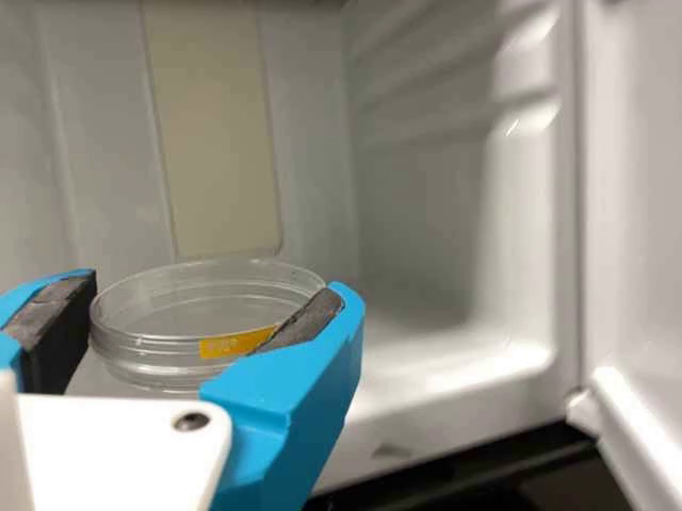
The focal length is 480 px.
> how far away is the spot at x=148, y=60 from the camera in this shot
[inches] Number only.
14.4
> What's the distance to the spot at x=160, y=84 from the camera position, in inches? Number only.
14.7
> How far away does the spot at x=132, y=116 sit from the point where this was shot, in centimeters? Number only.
36.8
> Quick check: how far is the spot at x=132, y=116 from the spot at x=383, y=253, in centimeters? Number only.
22.6
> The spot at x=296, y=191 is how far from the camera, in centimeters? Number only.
41.8
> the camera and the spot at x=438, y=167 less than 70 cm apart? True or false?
true
